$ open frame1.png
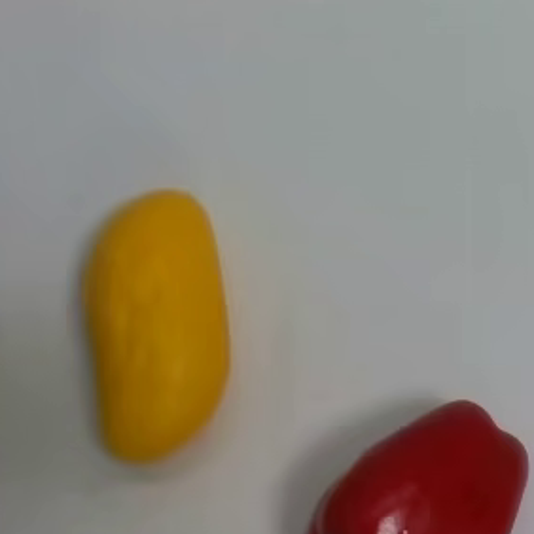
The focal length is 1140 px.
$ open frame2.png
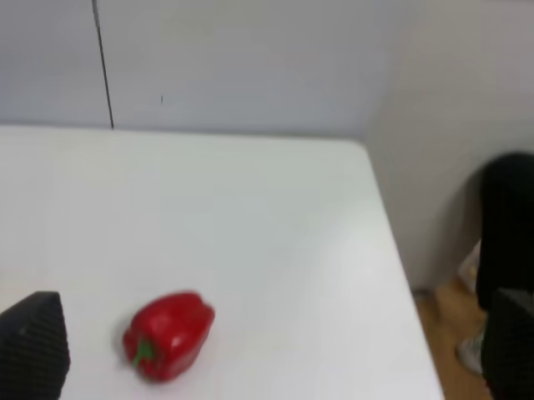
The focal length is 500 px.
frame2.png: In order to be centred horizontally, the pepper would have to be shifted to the right.
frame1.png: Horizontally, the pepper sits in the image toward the right.
